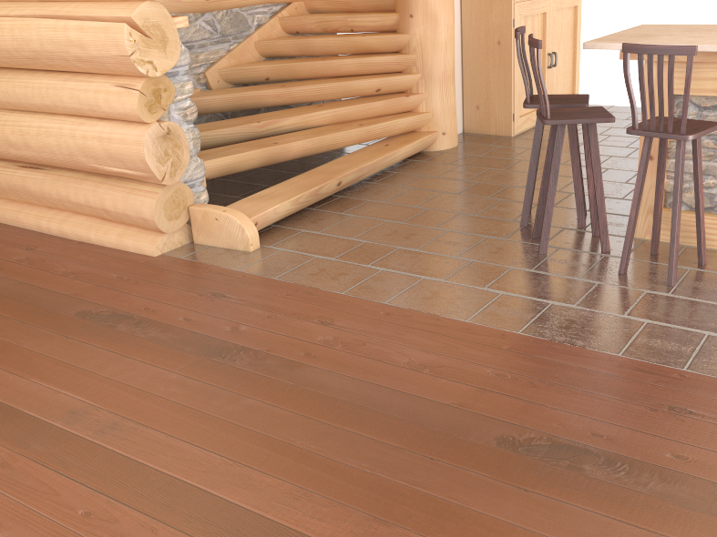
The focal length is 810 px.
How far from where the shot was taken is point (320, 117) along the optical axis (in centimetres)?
712

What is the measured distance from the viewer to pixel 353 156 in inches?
277

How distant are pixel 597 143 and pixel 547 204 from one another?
470mm

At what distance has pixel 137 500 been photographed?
9.86 ft

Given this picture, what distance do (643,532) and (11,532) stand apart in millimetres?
2165

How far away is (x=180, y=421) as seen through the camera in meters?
3.49

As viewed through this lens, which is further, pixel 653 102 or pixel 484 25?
pixel 484 25

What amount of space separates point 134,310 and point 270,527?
219 cm

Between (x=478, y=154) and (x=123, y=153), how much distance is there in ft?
11.7

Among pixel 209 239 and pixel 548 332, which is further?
pixel 209 239

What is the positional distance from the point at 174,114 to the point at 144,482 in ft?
10.0

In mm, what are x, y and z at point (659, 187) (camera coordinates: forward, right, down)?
(4700, 1777, -477)

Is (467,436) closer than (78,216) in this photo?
Yes

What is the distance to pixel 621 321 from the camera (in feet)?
13.4

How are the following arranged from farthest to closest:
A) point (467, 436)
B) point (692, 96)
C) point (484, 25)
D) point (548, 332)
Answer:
point (484, 25) → point (692, 96) → point (548, 332) → point (467, 436)

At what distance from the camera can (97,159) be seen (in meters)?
5.54

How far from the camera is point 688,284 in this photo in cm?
447

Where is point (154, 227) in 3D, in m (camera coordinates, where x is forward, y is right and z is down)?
(5.48, -1.37, -0.27)

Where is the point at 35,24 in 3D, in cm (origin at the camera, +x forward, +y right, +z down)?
(539, -211, -160)

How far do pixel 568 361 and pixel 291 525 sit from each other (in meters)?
1.60

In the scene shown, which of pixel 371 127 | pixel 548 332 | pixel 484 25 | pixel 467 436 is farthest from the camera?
pixel 484 25

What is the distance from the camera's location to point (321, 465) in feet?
10.2

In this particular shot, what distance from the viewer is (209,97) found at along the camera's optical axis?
22.9 feet
